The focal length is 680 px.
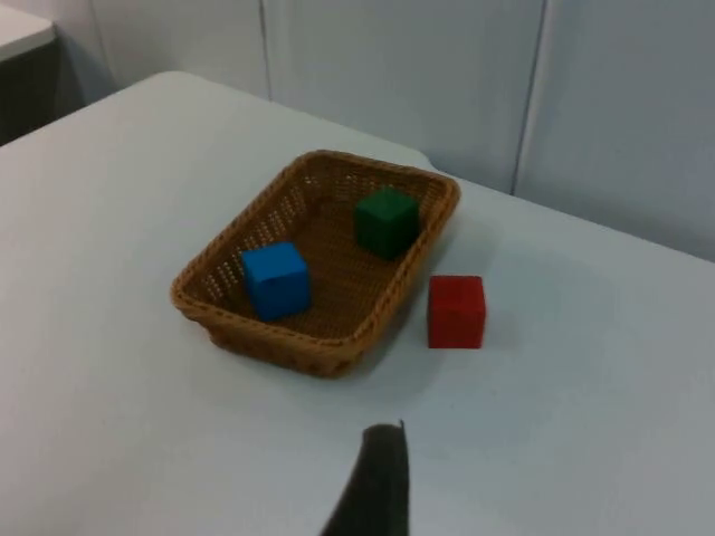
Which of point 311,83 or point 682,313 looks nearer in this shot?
point 682,313

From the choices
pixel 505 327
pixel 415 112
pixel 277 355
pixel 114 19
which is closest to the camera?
pixel 277 355

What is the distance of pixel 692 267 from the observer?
71.2 centimetres

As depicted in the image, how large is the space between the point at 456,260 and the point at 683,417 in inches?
10.47

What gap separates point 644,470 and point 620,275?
239 mm

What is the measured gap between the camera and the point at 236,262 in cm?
67.2

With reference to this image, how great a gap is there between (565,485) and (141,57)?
3.180 ft

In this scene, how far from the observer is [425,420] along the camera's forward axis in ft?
1.865

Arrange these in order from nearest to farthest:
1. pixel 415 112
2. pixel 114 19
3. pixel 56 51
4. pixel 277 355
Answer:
pixel 277 355 < pixel 415 112 < pixel 114 19 < pixel 56 51

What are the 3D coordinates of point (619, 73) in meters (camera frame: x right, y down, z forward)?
(0.265, -0.217, 0.693)

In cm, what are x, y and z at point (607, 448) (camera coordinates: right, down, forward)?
(19.9, 12.8, 54.5)

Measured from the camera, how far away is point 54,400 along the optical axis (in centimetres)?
59.3

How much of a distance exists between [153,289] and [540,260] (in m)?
0.405

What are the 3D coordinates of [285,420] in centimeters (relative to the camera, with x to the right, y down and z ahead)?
(-5.9, 11.2, 57.1)

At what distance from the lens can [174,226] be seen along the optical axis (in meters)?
0.784

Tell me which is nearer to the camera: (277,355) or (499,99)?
(277,355)

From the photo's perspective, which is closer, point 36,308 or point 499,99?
point 36,308

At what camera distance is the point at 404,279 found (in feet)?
1.992

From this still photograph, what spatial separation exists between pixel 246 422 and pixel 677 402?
1.190 ft

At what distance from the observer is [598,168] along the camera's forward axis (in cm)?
76.7

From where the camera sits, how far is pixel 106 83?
1.241 m

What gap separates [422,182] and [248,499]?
0.386 metres

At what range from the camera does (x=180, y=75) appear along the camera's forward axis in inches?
43.02
